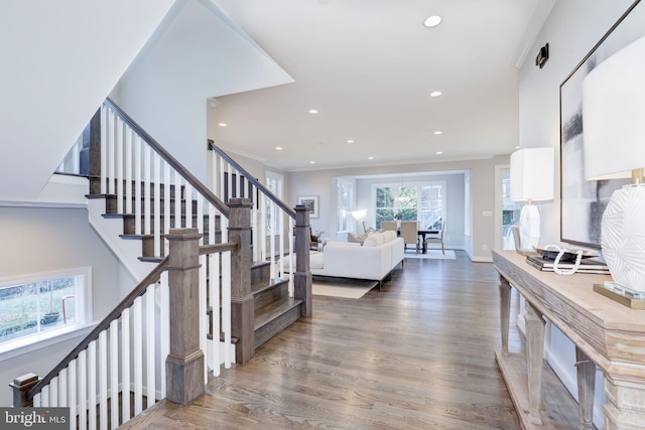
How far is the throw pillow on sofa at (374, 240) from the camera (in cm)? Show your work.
Endpoints: (363, 242), (384, 240)
Actual span ≈ 34.1 cm
Span in the image = √((384 − 363)² + (242 − 240)²) = 21 px
Focal length ≈ 300 px
Distance from the camera = focal length × actual span ÷ span in the image = 300 × 34.1 ÷ 21 = 487.1 cm
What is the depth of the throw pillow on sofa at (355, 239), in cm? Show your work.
Endpoints: (347, 235), (366, 237)
Actual span ≈ 36.4 cm
Span in the image = √((366 − 347)² + (237 − 235)²) = 19 px
Distance from the camera = focal length × actual span ÷ span in the image = 300 × 36.4 ÷ 19 = 574.7 cm
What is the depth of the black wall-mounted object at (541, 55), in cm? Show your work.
Endpoints: (548, 42), (536, 66)
Actual span ≈ 20.1 cm
Span in the image = √((548 − 536)² + (66 − 42)²) = 27 px
Distance from the camera = focal length × actual span ÷ span in the image = 300 × 20.1 ÷ 27 = 223.3 cm
